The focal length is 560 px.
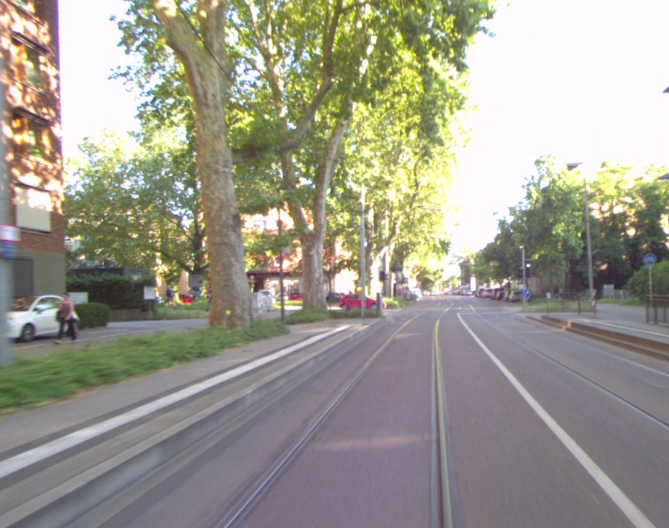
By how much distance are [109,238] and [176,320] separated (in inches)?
1594

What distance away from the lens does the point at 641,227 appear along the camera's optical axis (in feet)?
170

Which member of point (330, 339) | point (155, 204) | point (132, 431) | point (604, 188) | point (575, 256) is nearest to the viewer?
point (132, 431)

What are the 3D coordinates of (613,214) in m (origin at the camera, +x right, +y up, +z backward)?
(31.52, 5.59, -58.39)

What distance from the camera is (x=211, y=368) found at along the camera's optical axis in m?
10.7

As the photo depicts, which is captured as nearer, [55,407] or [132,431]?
[132,431]

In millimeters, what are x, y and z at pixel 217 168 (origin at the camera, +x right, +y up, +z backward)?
(-2805, 2440, -15473)

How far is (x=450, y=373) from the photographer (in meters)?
10.7

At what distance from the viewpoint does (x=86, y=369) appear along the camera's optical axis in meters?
8.23

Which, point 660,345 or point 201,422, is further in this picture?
point 660,345

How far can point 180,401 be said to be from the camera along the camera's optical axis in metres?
7.38

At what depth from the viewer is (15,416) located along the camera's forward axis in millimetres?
6915

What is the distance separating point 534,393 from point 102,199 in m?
59.4

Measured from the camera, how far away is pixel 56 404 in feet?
24.4

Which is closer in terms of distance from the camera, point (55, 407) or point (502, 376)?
point (55, 407)

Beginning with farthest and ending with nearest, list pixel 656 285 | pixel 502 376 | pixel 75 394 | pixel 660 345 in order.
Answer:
pixel 656 285 → pixel 660 345 → pixel 502 376 → pixel 75 394

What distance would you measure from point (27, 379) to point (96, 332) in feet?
59.2

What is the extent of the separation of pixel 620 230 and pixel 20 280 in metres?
55.5

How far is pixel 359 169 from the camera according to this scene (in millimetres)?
46241

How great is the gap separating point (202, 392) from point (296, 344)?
6.45 meters

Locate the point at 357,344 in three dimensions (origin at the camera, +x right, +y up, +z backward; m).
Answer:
(0.82, -2.29, -15.89)

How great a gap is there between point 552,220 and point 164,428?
47414mm

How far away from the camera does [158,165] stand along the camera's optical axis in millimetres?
58125
